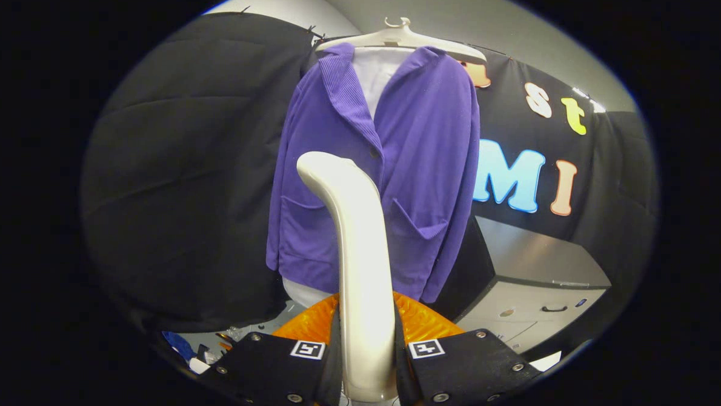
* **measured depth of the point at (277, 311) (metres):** 1.074
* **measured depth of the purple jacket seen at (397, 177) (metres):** 0.299
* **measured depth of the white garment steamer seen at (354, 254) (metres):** 0.116
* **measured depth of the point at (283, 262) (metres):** 0.408
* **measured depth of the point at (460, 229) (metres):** 0.328
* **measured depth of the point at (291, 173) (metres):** 0.357
